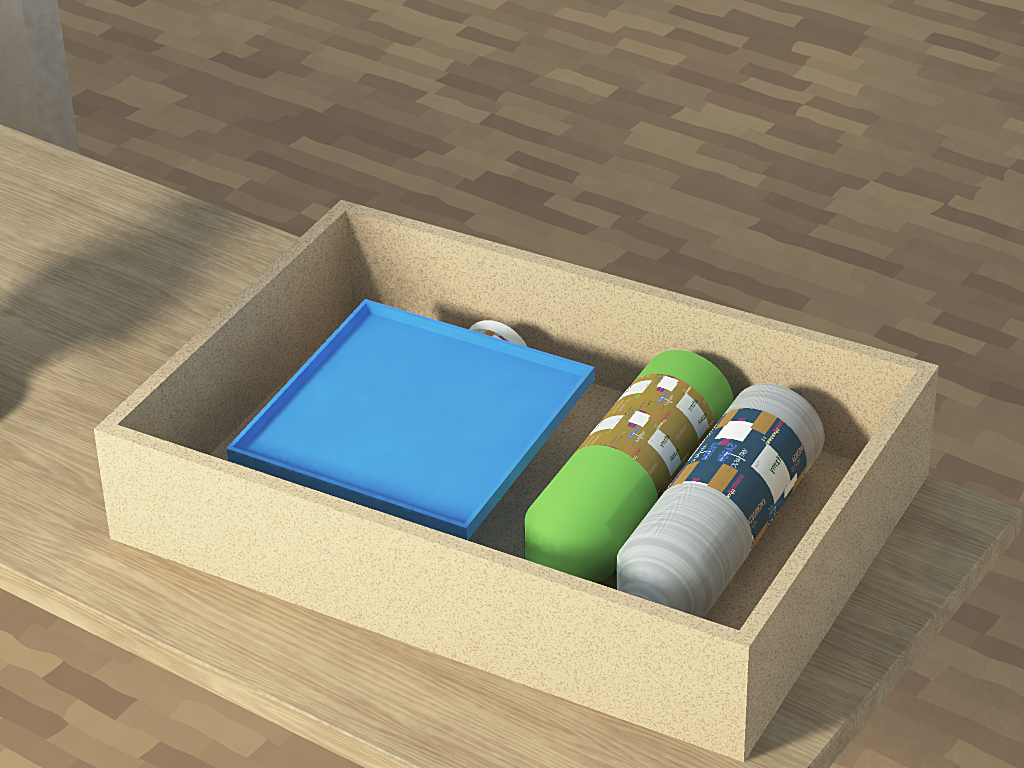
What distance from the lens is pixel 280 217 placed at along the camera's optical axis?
14.021 feet

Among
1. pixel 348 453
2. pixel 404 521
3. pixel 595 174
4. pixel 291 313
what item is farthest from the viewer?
pixel 595 174

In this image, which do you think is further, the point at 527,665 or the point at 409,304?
the point at 409,304

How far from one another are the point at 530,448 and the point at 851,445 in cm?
30.3

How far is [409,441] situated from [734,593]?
0.308 metres

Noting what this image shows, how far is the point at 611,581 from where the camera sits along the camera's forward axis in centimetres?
215.5

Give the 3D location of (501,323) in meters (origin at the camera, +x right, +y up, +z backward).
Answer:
(-0.010, 0.055, -2.342)

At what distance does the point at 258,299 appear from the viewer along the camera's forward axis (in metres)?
2.311

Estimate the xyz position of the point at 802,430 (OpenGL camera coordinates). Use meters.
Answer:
(0.250, -0.040, -2.201)

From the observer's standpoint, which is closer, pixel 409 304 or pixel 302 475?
pixel 302 475

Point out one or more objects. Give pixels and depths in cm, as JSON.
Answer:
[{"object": "tray", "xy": [413, 417], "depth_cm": 222.8}]

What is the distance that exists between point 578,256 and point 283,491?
83.65 inches

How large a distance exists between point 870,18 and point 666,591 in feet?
9.568

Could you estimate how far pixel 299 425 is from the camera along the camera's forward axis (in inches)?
87.70

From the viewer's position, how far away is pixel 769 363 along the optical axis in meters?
2.266

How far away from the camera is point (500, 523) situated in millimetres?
2220

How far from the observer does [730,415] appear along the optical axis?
220.5cm

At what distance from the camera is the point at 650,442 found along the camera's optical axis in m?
2.174
